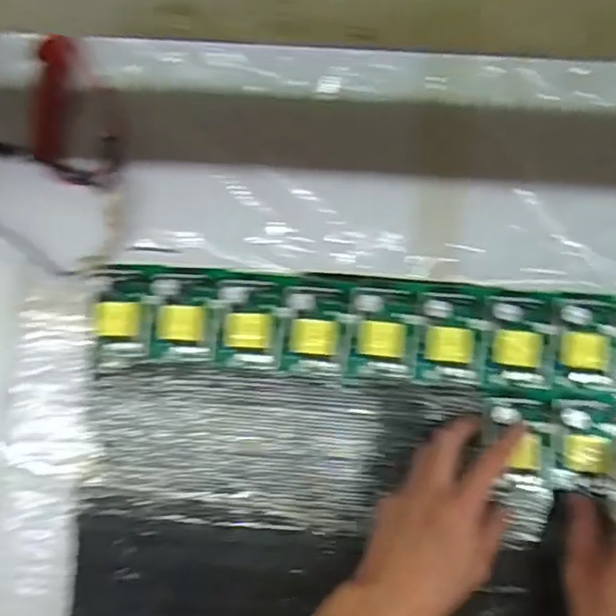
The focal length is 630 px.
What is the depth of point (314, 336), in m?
0.541
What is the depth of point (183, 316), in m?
0.535
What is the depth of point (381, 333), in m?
0.533
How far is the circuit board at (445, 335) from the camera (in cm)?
53.7
